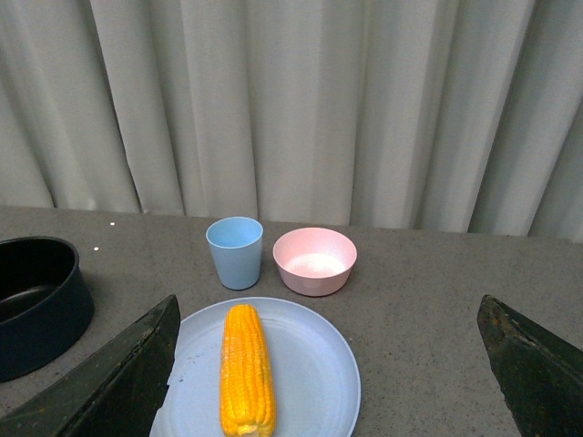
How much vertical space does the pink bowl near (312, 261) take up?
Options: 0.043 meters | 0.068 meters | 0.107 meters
0.043 meters
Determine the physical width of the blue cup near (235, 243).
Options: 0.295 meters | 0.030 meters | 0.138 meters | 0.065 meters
0.065 meters
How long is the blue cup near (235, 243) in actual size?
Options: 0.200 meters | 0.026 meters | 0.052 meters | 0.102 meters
0.102 meters
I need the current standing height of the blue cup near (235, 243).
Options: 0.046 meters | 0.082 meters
0.082 meters
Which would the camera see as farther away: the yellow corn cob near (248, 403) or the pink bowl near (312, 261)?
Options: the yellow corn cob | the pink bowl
the pink bowl
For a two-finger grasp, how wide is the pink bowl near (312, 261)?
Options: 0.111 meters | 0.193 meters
0.111 meters
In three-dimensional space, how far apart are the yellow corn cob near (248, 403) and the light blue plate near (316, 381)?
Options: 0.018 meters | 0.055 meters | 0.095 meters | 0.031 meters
0.095 meters
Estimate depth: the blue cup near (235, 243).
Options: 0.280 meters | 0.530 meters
0.530 meters
